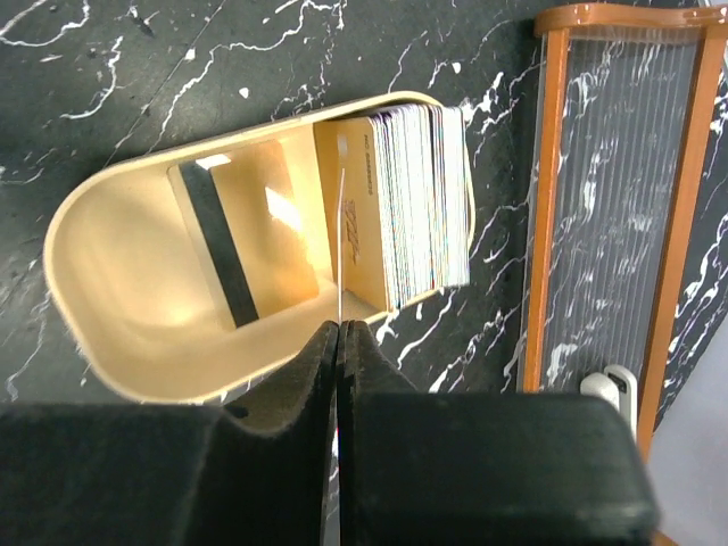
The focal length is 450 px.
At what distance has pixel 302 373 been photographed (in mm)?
94

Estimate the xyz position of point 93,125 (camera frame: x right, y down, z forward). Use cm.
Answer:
(-11.2, -6.3, 18.3)

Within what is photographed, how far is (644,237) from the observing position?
1.264 feet

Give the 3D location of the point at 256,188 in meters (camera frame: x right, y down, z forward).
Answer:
(-0.052, -0.043, 0.216)

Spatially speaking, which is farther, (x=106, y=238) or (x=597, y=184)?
(x=597, y=184)

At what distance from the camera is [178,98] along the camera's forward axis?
0.196 metres

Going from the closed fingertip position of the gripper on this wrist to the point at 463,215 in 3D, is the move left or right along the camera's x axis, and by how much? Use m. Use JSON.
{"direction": "right", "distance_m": 0.055}

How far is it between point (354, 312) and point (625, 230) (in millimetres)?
276

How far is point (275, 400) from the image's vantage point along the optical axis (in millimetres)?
78

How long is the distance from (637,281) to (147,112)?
0.400 metres

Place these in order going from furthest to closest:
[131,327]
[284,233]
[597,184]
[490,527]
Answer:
[597,184] → [284,233] → [131,327] → [490,527]

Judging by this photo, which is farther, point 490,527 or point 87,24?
point 87,24

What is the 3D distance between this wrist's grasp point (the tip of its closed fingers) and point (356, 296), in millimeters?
82

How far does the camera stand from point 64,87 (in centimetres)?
17.6

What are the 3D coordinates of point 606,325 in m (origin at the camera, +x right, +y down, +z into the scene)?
(0.217, 0.043, 0.398)

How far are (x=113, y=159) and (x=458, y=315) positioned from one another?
0.226 metres

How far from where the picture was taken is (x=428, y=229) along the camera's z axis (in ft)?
0.671

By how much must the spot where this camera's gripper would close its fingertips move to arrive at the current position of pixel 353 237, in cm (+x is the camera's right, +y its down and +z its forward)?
(0.3, -3.6, 6.6)

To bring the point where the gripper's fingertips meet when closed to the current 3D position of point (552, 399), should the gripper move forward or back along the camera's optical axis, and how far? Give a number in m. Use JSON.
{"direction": "back", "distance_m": 0.115}

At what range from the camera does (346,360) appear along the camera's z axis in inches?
4.06

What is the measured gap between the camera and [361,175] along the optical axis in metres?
0.196

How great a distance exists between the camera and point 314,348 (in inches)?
4.39

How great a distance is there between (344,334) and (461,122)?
0.121 meters

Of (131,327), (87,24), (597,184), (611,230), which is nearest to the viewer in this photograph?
(87,24)

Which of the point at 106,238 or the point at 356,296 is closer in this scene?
the point at 106,238

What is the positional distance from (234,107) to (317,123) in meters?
0.039

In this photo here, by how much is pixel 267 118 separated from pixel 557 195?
0.219 metres
